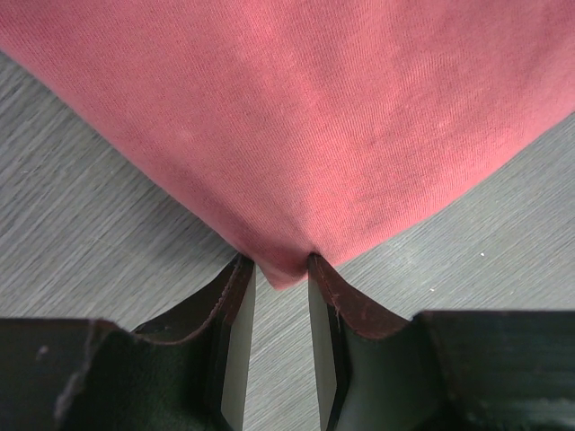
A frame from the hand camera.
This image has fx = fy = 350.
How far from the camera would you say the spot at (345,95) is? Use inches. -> 4.7in
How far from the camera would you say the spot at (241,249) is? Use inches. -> 5.7in
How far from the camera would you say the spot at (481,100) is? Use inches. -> 5.3in
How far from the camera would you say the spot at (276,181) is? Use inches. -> 5.1in
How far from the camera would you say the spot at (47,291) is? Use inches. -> 5.2in
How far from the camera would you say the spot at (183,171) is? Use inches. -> 4.7in
